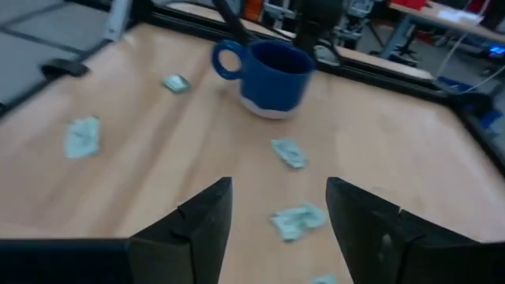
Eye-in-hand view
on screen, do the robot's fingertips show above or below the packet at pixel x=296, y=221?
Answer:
Above.
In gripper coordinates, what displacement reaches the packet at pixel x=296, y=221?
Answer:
3.5 cm to the right, then 11.9 cm down, then 13.3 cm forward.
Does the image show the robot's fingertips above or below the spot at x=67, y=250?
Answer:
Above.
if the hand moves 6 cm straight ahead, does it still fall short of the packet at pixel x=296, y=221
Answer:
Yes.
